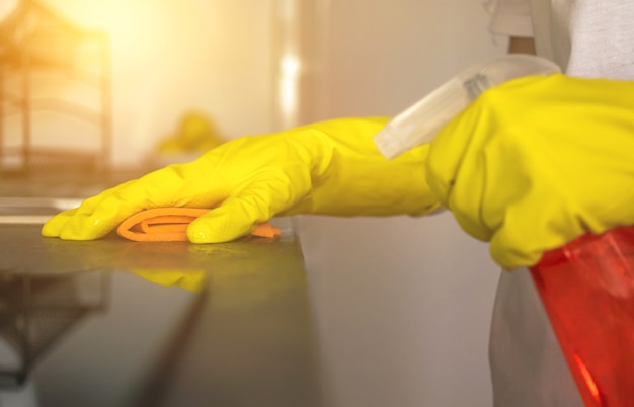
Farther one, the white spray nozzle at column 455, row 100 or the yellow rubber glove at column 266, row 182? Use a full sentence.
Out of the white spray nozzle at column 455, row 100 and the yellow rubber glove at column 266, row 182, the one further from the camera is the yellow rubber glove.
Distance between the white spray nozzle at column 455, row 100 and the yellow rubber glove at column 266, row 182 please
Use m. Use a full sentence.
The Euclidean distance from the white spray nozzle at column 455, row 100 to the yellow rubber glove at column 266, row 182 measures 0.167 m.
how far away is the orange cleaning cloth at column 173, row 224 from the camera in this shot
Use m. Use a full sentence.
The orange cleaning cloth at column 173, row 224 lies at roughly 0.671 m from the camera.
What's the physical length of the white spray nozzle at column 455, row 100? Use m. Use a full sentence.
At its longest, the white spray nozzle at column 455, row 100 measures roughly 0.102 m.
